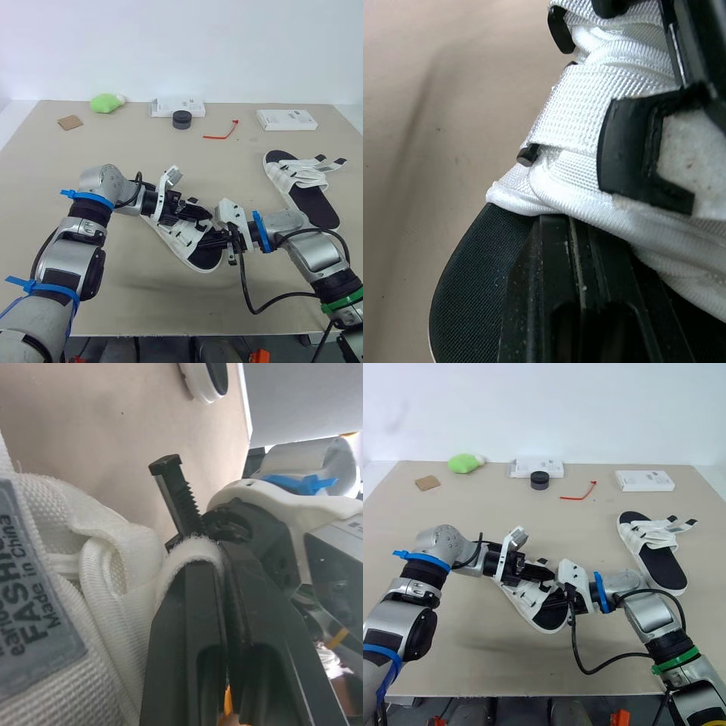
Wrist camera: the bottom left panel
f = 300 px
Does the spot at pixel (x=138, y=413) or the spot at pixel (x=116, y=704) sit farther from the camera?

the spot at pixel (x=138, y=413)

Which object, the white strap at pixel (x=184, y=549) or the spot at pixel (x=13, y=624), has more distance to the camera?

the white strap at pixel (x=184, y=549)

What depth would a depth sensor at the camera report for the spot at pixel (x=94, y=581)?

80mm

